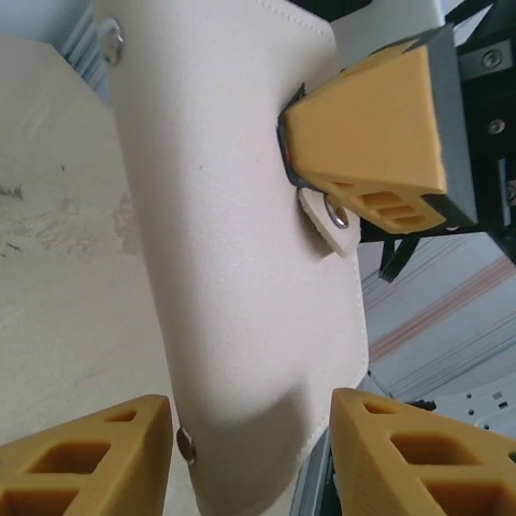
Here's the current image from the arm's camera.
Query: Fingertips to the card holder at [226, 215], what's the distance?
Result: 45 millimeters
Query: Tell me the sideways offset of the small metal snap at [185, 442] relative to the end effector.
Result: left: 12 millimeters
